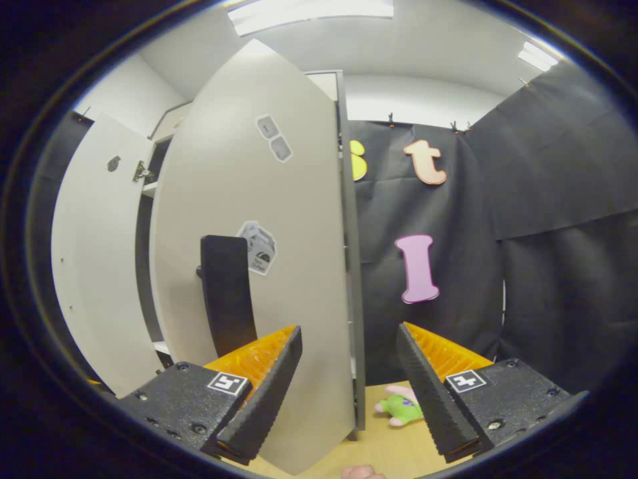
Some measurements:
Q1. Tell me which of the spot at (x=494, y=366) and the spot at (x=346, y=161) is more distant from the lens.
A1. the spot at (x=346, y=161)

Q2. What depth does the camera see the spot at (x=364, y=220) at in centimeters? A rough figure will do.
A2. 83 centimeters

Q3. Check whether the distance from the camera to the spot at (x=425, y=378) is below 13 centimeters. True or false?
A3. true

